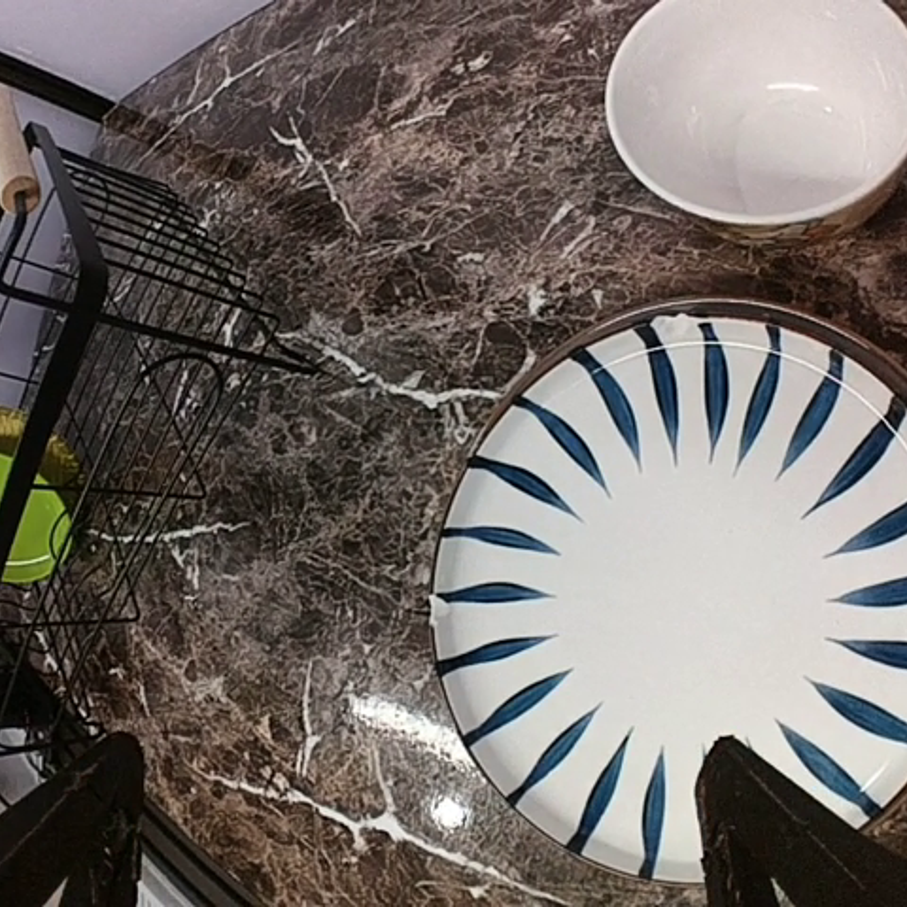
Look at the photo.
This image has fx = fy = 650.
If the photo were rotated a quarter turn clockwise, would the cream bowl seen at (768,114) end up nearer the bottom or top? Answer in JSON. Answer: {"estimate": "bottom"}
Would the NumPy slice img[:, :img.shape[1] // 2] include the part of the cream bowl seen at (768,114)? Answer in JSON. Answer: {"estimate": "no"}
